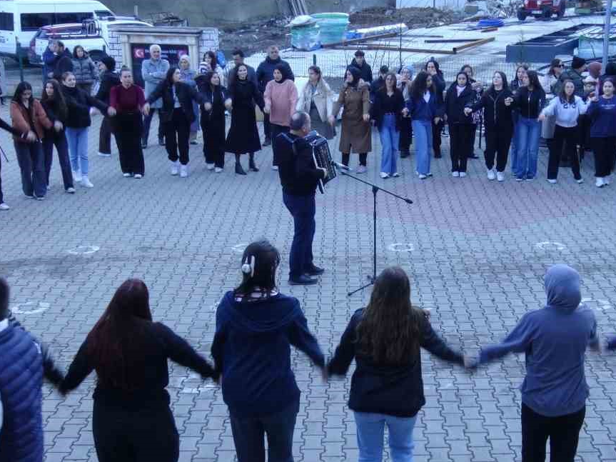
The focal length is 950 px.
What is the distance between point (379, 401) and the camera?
183 inches

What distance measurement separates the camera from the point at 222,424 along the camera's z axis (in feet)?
21.3

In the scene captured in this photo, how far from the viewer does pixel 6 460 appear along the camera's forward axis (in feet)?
13.1

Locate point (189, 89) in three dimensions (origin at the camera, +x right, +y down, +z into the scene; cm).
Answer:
(-170, -204, 1388)

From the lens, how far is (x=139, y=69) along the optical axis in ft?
65.3

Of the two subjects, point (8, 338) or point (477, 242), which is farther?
point (477, 242)

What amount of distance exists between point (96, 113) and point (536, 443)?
51.4 ft

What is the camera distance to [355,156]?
51.3ft

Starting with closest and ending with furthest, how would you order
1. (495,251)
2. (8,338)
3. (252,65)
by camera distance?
(8,338) < (495,251) < (252,65)

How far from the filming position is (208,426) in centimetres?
646

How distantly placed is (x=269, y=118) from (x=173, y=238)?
340 centimetres

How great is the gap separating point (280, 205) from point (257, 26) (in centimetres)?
3073

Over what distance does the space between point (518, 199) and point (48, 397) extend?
7539 millimetres

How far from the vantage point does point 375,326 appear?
458cm

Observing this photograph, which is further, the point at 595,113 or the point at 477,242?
the point at 595,113

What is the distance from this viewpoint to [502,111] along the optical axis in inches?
524

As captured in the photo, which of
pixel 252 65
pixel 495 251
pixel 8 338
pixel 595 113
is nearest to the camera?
pixel 8 338

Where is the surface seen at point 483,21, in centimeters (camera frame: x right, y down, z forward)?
(755, -902, 4054)

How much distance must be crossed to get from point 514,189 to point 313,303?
5.41m

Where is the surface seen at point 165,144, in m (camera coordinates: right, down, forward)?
(-2.13, -1.29, 14.44)

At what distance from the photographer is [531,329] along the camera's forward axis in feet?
15.5

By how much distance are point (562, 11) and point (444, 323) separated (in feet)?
132

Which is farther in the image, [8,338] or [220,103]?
[220,103]
